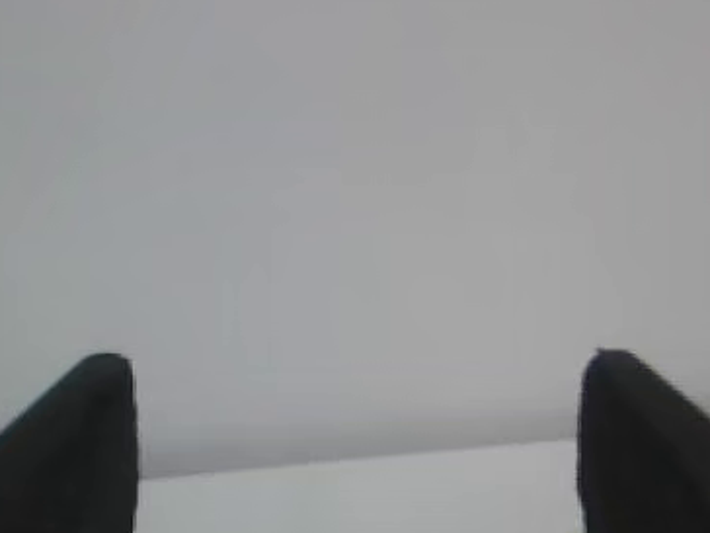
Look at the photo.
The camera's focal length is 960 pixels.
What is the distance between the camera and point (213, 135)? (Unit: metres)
0.380 m
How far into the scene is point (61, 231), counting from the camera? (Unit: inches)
15.7 in
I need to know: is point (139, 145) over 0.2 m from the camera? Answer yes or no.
yes
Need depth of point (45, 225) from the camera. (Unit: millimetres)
397 mm
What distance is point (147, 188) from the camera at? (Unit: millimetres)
393 mm
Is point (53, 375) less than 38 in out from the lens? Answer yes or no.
yes
